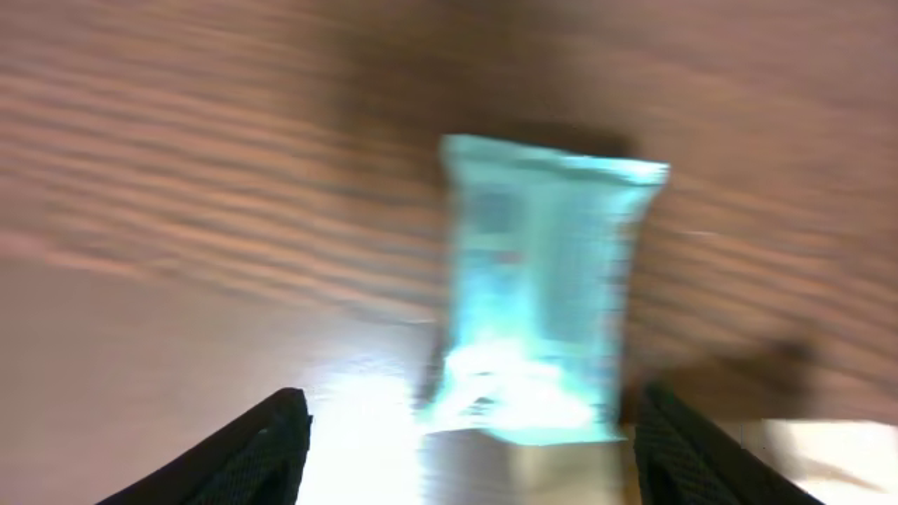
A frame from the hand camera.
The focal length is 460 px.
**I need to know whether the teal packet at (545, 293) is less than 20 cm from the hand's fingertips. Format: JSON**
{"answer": true}

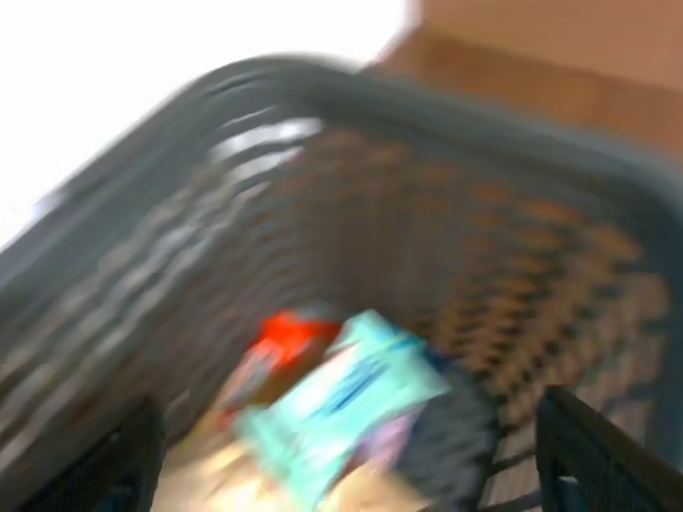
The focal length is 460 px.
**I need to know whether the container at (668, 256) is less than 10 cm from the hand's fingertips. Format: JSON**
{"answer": false}

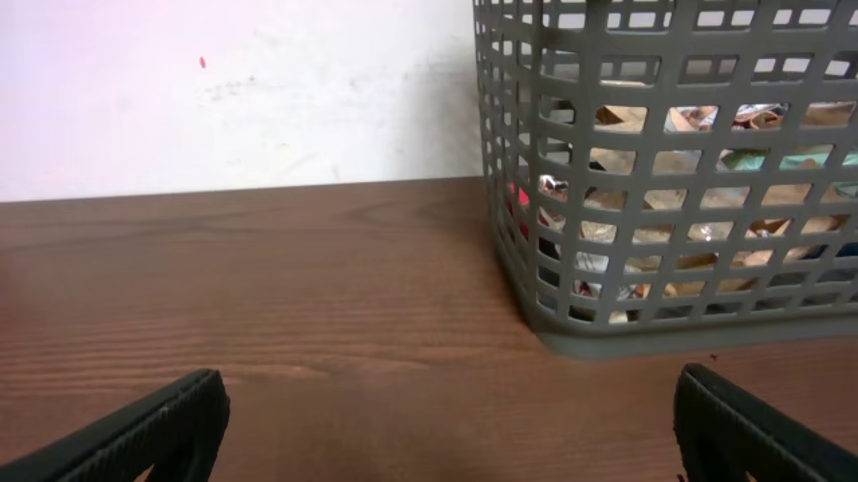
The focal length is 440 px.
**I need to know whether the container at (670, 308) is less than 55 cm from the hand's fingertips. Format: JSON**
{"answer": true}

